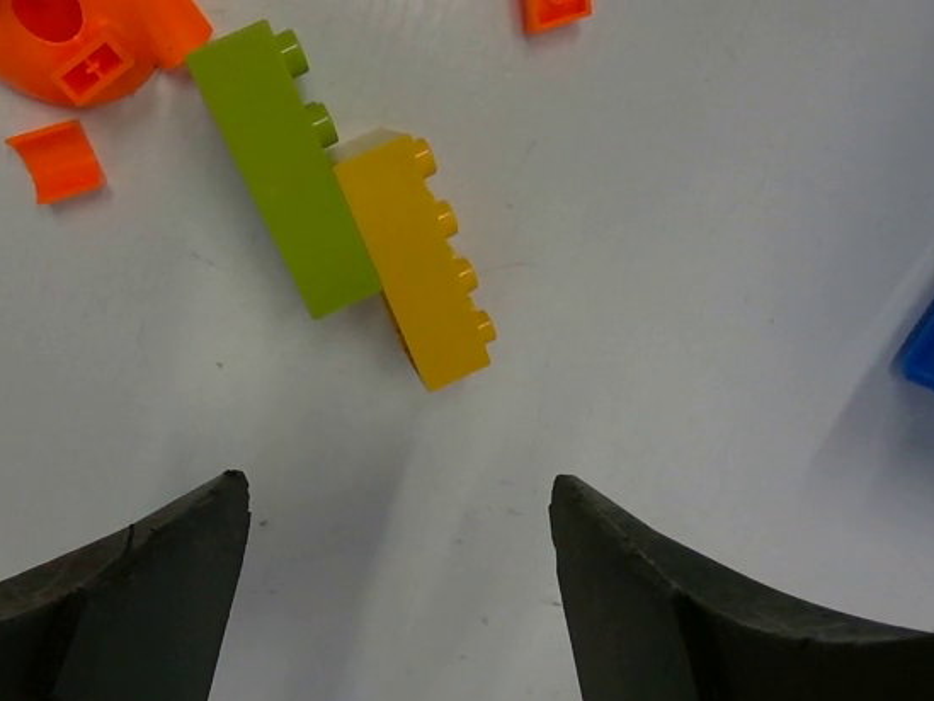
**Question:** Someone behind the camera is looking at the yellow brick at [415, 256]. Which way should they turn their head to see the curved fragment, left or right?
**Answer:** left

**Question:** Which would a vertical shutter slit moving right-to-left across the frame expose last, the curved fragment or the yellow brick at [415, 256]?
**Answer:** the curved fragment

